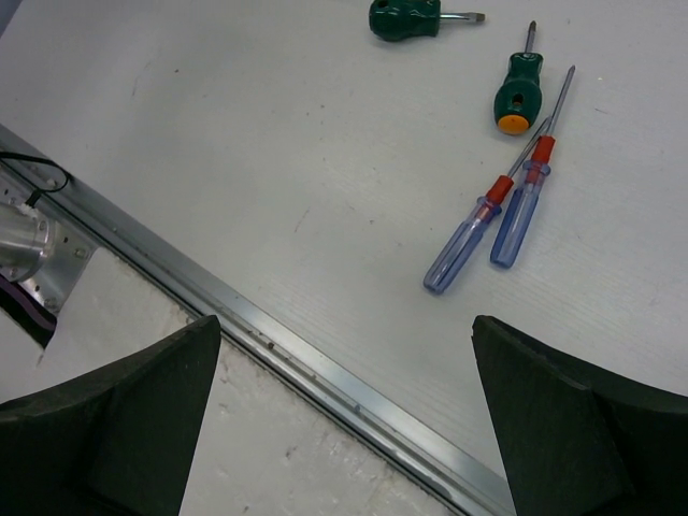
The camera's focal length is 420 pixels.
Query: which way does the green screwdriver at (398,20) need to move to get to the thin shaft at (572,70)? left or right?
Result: right
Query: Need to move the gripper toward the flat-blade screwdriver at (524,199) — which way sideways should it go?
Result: right
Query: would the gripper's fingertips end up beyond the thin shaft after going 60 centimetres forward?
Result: Yep.
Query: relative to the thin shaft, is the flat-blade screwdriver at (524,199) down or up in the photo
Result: down
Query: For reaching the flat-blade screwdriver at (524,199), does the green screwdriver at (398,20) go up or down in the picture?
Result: down
